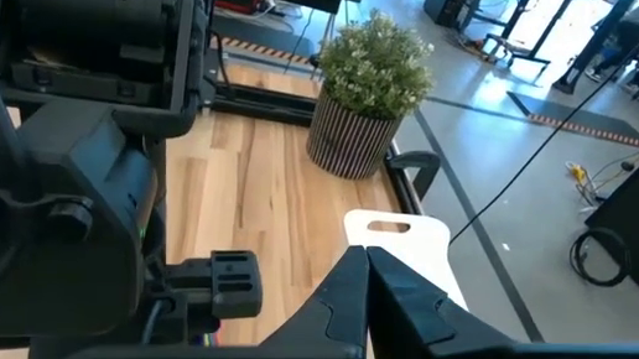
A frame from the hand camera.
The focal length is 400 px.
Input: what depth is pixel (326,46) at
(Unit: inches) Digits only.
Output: 22.8
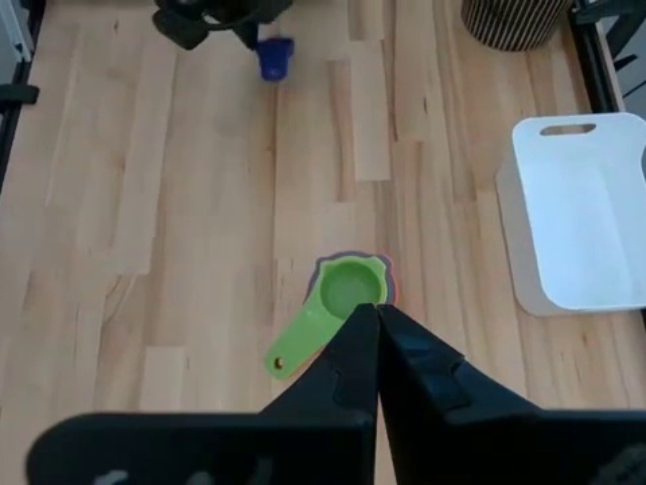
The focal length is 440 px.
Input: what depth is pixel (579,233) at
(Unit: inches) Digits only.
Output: 18.5
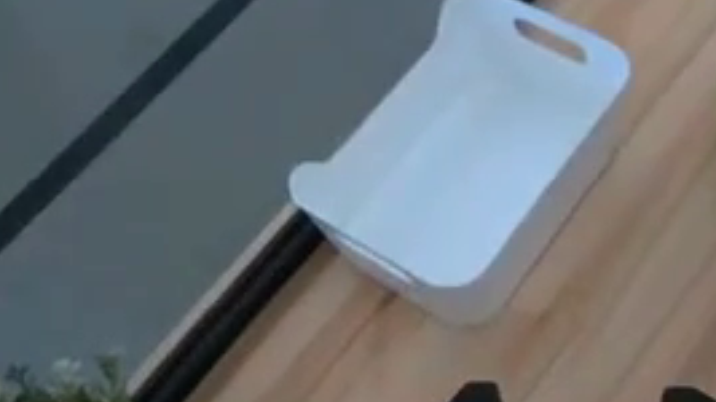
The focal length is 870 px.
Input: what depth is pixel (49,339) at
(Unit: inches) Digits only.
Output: 65.9
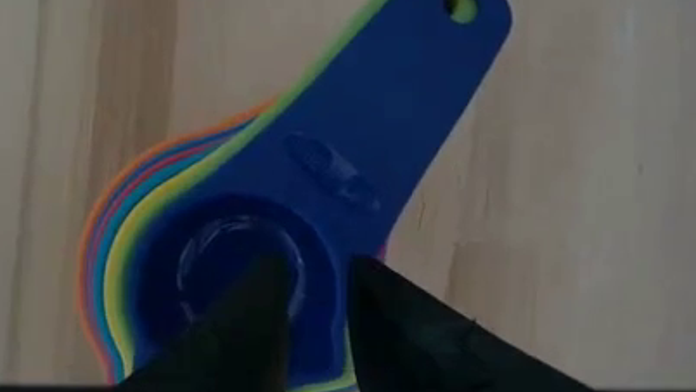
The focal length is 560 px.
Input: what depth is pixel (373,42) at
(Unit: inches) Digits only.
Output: 5.0
